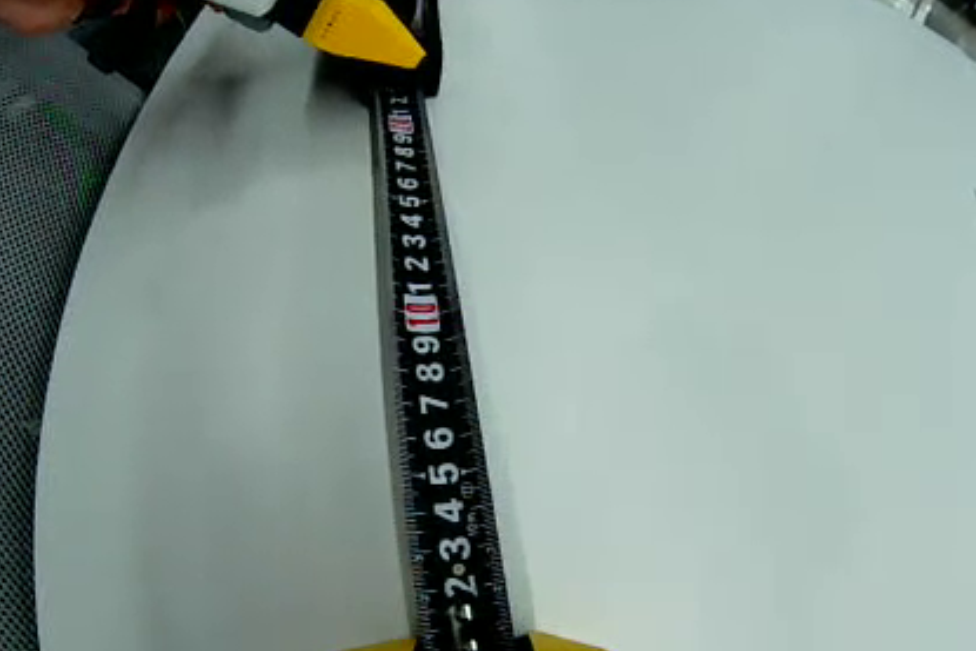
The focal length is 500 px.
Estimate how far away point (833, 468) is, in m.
0.136
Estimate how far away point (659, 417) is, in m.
0.144
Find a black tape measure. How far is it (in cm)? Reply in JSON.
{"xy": [450, 532], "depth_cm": 11.5}
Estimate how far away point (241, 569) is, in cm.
13.2
